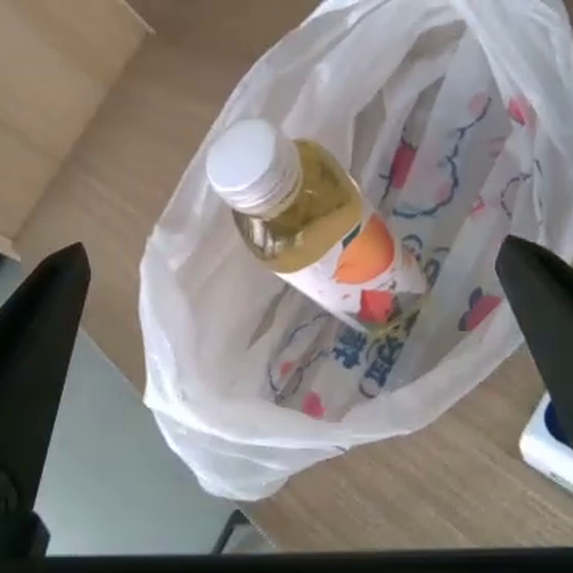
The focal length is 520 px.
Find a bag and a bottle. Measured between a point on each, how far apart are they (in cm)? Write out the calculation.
Bag: pixel (425, 85), depth ≈ 39.1 cm
Bottle: pixel (315, 231), depth ≈ 24.0 cm
Offset in the image plane ≈ 16.2 cm
Depth offset = 39.1 − 24.0 = 15.1 cm
Straight-line distance = √(offset in the image plane² + depth offset²) = √(16.2² + 15.1²) = 22.1 cm
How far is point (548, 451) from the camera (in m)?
0.233
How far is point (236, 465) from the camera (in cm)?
32.6
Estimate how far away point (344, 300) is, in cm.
29.1
